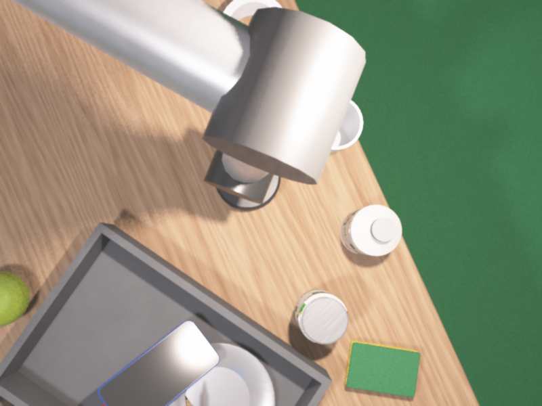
Q: What's the range from the camera to the jar at column 321, row 317?
A: around 0.765m
Q: What's the range from the camera to the surface at column 305, row 137?
A: around 0.320m
Q: What's the range from the camera to the bottle at column 371, row 231?
A: around 0.729m
Q: What's the range from the camera to the sponge at column 382, row 369?
A: around 0.840m
Q: What's the range from the camera to the phone at column 162, row 370?
A: around 0.794m
Q: What's the range from the camera to the surface at column 189, row 383?
A: around 0.797m
Q: Is the surface at column 439, row 63 less than 4m out from the lens?
A: yep
Q: Is the surface at column 308, row 185 less than 0.63m from the camera?
A: nope
